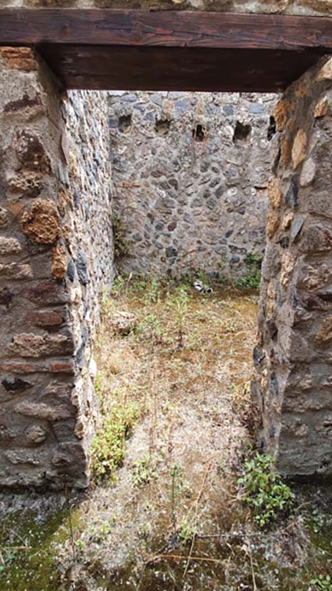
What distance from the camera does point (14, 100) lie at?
130 centimetres

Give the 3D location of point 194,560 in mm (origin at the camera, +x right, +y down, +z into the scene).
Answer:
(136, 1250, 1510)

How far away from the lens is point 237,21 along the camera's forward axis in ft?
4.02

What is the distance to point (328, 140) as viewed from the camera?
4.49ft

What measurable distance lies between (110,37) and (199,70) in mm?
444

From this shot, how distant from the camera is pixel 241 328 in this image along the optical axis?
3.88m

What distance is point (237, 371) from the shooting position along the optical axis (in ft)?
9.90

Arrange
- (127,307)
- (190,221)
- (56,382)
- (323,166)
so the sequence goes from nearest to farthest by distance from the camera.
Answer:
(323,166) < (56,382) < (127,307) < (190,221)

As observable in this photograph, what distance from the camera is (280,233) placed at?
1806 millimetres

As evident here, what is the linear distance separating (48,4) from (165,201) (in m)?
3.86

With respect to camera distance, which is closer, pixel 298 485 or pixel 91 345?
pixel 298 485

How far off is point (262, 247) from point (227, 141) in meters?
1.74

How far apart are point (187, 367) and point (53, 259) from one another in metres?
1.95

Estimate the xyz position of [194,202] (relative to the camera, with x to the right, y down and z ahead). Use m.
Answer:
(0.46, -1.49, 5.05)

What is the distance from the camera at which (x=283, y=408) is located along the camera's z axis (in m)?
1.74

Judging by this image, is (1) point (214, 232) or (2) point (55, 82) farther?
(1) point (214, 232)

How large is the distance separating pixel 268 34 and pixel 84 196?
7.37 feet

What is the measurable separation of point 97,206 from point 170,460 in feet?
9.74

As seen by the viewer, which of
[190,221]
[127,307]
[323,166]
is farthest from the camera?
[190,221]

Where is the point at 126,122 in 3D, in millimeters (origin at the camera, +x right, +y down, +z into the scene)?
(-598, -2627, 4810)

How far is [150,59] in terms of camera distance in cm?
134

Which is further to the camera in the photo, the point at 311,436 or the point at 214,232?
the point at 214,232

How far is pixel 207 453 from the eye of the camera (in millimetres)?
2090
